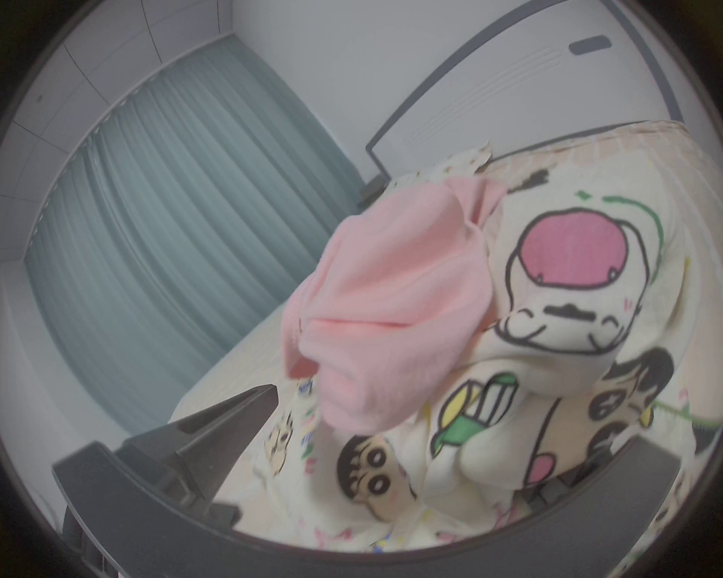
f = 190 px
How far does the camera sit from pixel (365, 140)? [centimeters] About 108.8 centimeters.
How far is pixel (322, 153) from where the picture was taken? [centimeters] About 129.9 centimeters.
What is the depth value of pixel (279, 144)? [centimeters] About 116.5 centimeters.
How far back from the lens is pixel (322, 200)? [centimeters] About 135.9 centimeters.
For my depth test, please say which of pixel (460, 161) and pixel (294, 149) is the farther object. Pixel (294, 149).
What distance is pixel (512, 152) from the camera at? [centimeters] About 50.6 centimeters.
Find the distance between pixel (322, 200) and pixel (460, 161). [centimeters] About 102.8 centimeters.
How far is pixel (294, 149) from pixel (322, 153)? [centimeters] About 21.4 centimeters.
